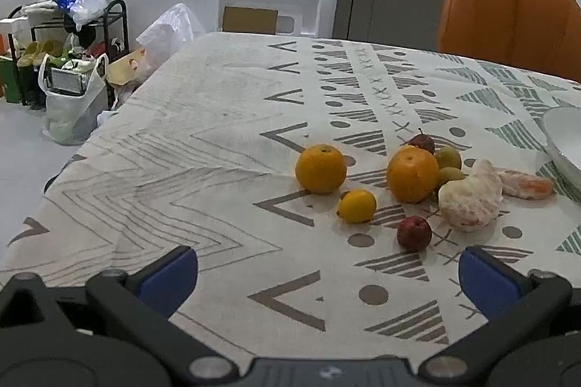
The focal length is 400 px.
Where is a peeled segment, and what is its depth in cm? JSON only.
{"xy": [528, 184], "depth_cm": 33.3}
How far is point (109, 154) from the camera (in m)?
0.32
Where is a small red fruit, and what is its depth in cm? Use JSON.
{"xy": [415, 233], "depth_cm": 27.0}
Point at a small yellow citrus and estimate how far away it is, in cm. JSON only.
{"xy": [358, 205], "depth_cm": 28.7}
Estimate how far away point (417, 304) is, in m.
0.24
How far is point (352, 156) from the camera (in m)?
0.36
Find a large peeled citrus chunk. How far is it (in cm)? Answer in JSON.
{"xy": [471, 196], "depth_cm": 29.8}
